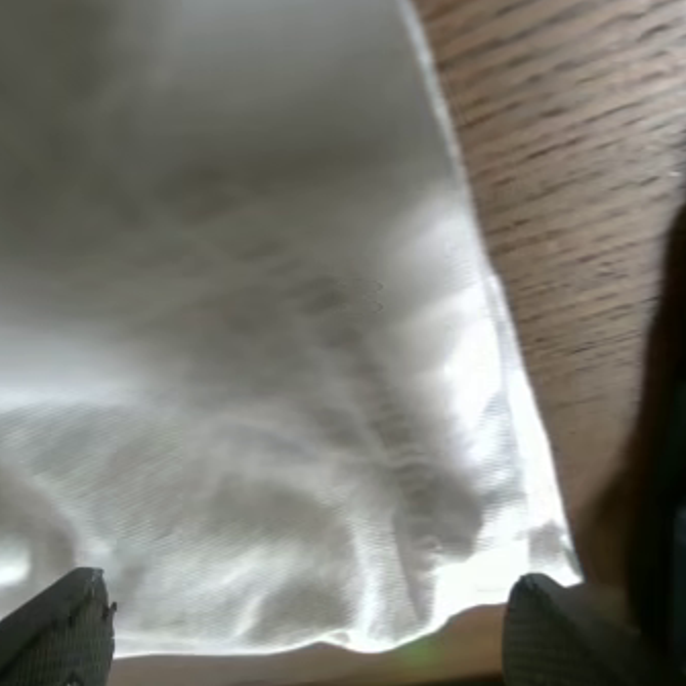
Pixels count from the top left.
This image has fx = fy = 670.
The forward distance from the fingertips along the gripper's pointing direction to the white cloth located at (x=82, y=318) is 0.008 meters.
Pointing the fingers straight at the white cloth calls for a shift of 0.029 meters to the left and 0.040 meters up.
